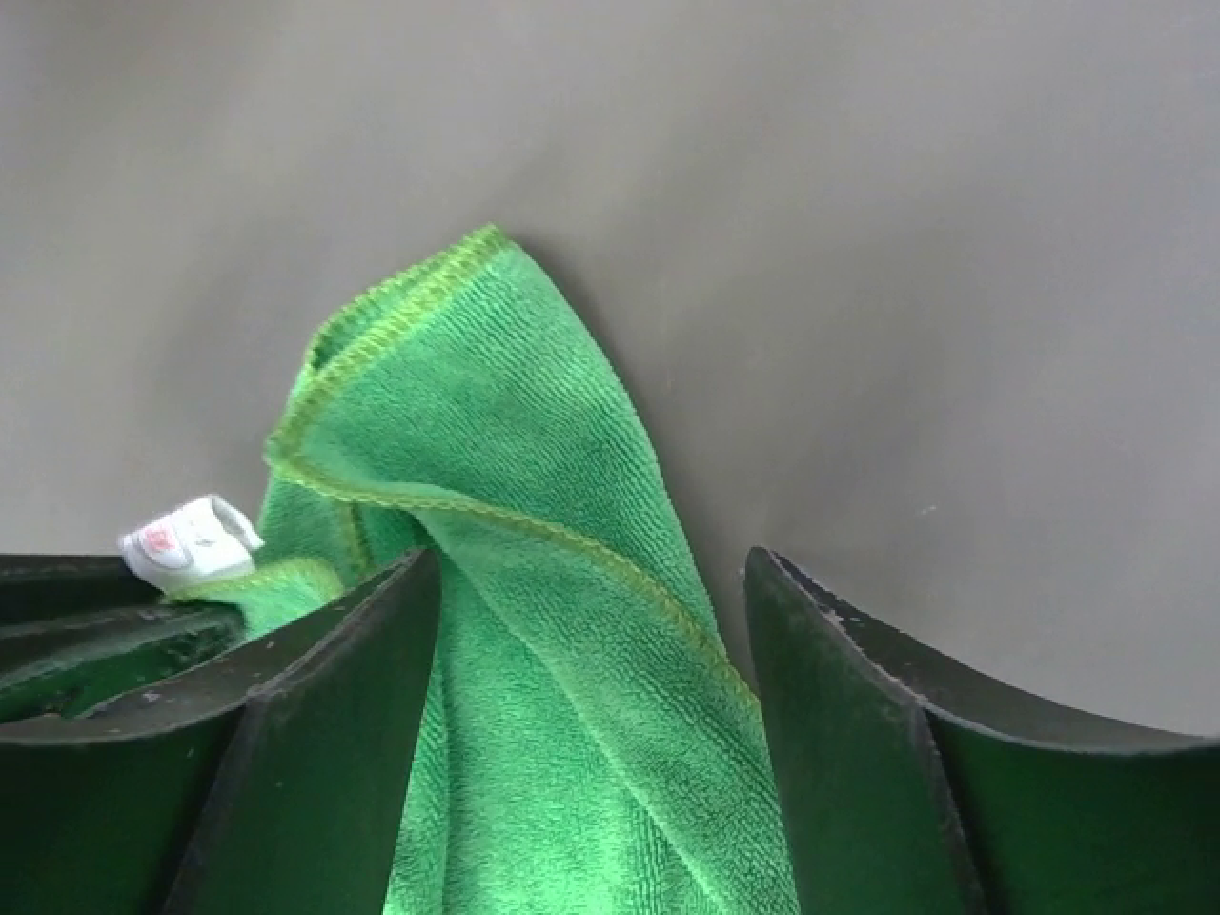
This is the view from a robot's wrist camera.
### Tell me how wide the small white label at (x=204, y=542) is. Measure in inches.
0.6 inches

### How long would a straight line from the small white label at (x=204, y=542) to the green towel at (x=591, y=776) be (inches)?
3.8 inches

### Estimate the camera's range to the green towel at (x=591, y=776). Measure in inches.
6.4 inches

